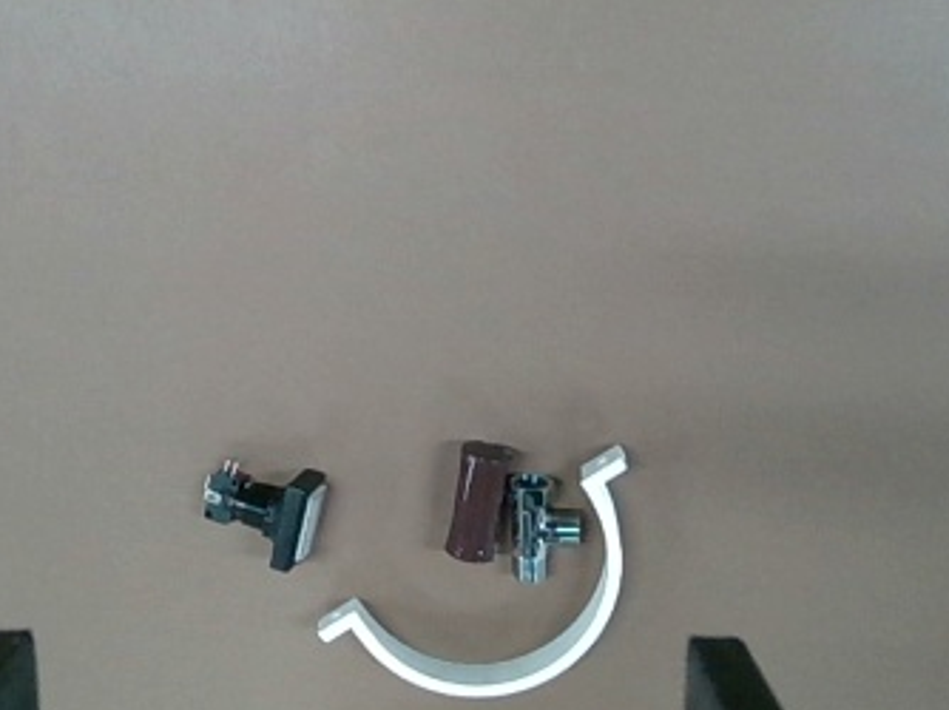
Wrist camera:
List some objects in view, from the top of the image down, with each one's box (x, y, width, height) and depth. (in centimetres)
dark brown cylinder: [446, 440, 71, 122]; 59.5 cm
white curved plastic handle: [318, 446, 310, 253]; 61.6 cm

